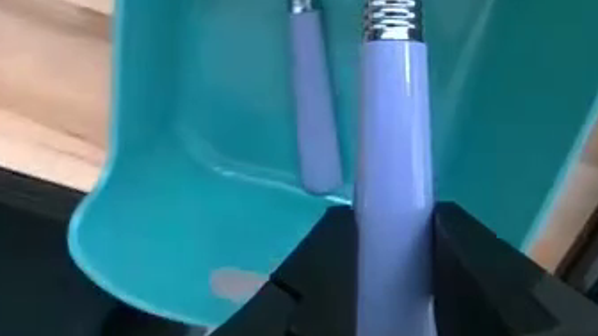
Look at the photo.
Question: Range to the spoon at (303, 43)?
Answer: 22.9 cm

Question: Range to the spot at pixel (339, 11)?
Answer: 22.6 cm

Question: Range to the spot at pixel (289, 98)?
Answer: 24.9 cm

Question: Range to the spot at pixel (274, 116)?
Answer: 25.5 cm

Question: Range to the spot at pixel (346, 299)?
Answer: 7.0 cm

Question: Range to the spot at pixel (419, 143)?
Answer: 10.5 cm

